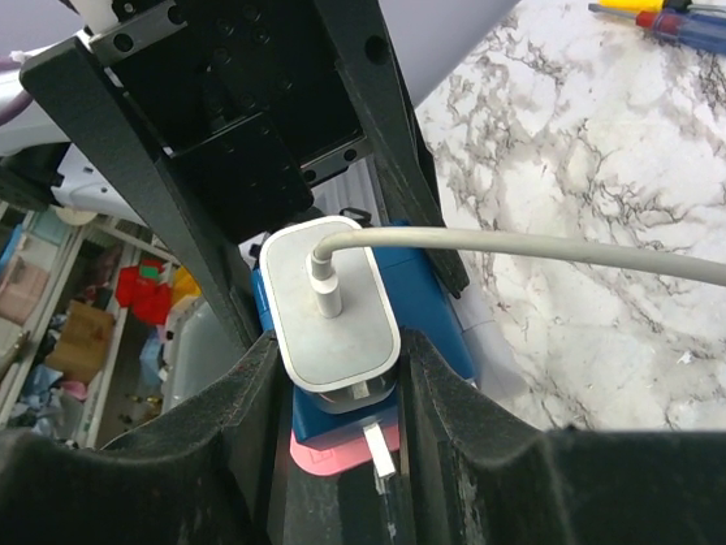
farther from viewpoint the point at (95, 423) vs the point at (597, 16) - The point at (95, 423)
depth to the point at (534, 297) - 42.0 centimetres
camera range to the point at (717, 385) - 29.3 centimetres
the point at (124, 427) distance from lens - 224.3 centimetres
more remote of the point at (30, 350) and the point at (310, 428) - The point at (30, 350)
distance between the point at (95, 423) and the point at (717, 385) - 220.7 centimetres
distance between the point at (597, 16) and the point at (124, 427) - 235.9 centimetres
